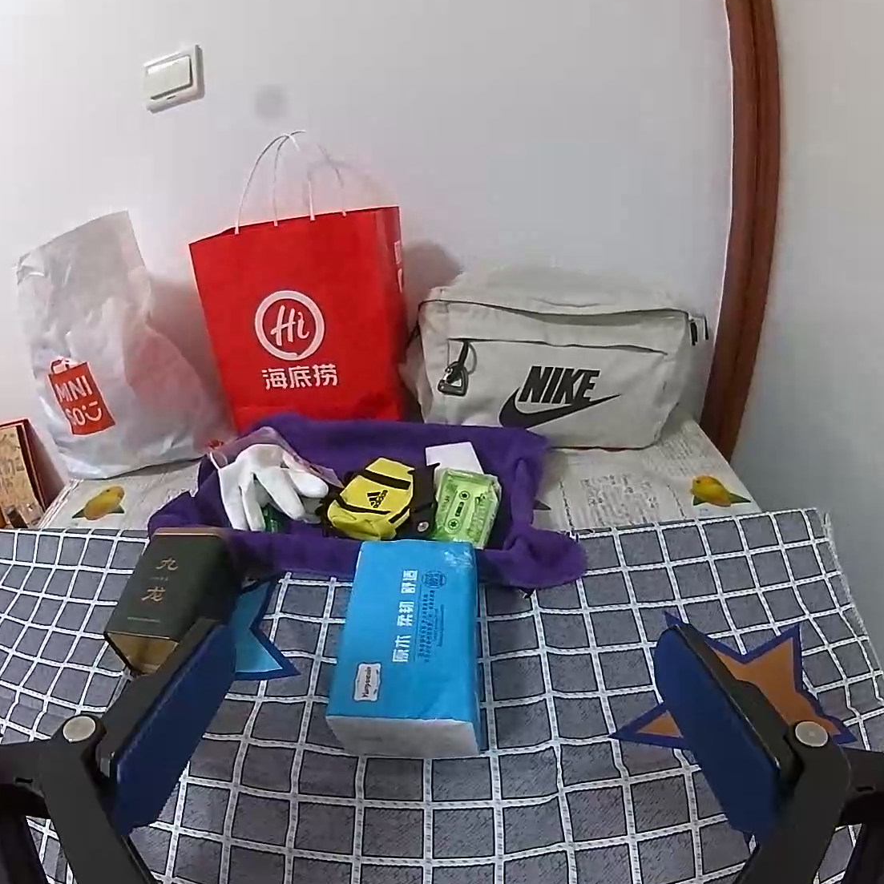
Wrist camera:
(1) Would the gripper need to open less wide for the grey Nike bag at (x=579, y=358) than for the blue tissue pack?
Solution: no
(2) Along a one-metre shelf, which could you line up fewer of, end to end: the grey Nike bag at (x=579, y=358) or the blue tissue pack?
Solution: the grey Nike bag
